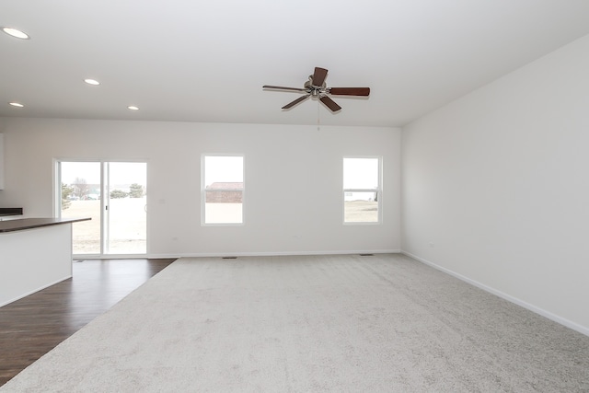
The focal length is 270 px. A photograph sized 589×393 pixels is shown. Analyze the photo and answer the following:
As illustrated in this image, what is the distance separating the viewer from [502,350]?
2205 mm

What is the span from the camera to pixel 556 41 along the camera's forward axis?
8.43 ft

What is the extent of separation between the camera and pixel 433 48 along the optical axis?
267 cm

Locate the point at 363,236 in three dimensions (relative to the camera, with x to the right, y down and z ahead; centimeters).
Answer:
(147, 87, 581)

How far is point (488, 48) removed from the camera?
8.80 feet

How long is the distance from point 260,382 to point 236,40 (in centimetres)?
284

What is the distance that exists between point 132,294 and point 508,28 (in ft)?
16.0

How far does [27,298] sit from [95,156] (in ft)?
9.56

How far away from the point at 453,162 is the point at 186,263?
486 cm

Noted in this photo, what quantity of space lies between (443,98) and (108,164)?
617 cm

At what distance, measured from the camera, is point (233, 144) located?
5.57 metres

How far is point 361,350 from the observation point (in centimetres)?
220

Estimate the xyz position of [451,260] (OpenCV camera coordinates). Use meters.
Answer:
(2.49, 1.02, 4.29)

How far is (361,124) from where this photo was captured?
565cm

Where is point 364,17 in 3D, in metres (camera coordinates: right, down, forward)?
(0.58, -1.47, 2.22)

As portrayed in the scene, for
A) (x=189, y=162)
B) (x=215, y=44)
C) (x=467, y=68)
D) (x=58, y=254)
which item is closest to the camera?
(x=215, y=44)

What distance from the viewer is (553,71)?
2756 mm

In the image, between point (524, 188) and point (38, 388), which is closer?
point (38, 388)

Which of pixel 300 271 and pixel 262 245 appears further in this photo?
pixel 262 245

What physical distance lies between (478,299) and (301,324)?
7.42ft

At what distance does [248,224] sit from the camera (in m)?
5.59

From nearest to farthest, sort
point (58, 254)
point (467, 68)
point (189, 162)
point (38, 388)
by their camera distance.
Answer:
point (38, 388) → point (467, 68) → point (58, 254) → point (189, 162)
